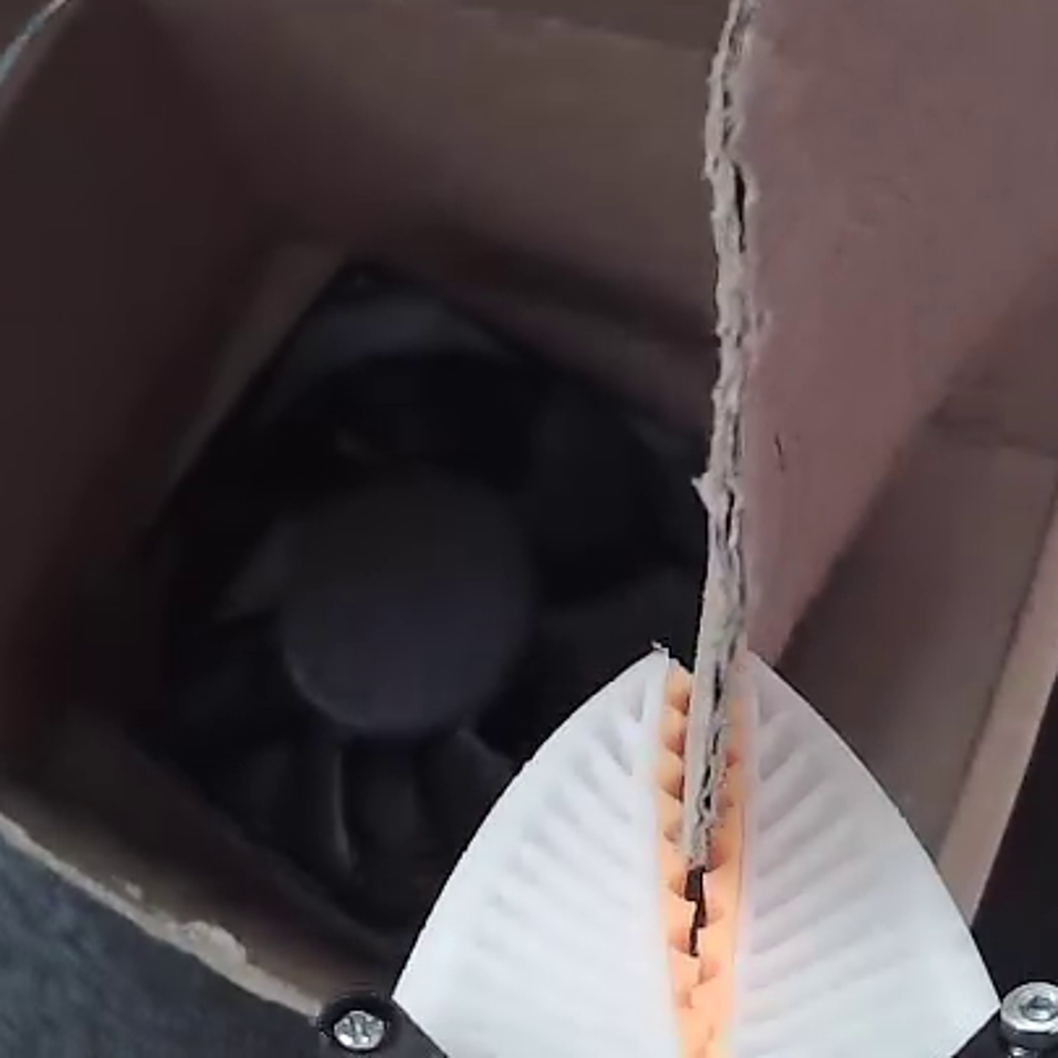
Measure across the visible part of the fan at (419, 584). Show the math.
Real size ≈ 9.9 cm
Endpoints: (241, 821), (576, 379)
Size in pixels = √((576 - 241)² + (821 - 379)²) = 555 px
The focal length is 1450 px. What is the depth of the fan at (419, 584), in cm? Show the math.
Depth = focal length × real size / size in pixels = 1450 × 9.9 / 555 = 25.9 cm
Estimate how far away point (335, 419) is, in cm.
26.0
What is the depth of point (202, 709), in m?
0.241
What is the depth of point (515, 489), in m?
0.249
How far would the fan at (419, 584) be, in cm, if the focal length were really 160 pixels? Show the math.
Depth = focal length × real size / size in pixels = 160 × 9.9 / 555 = 2.9 cm
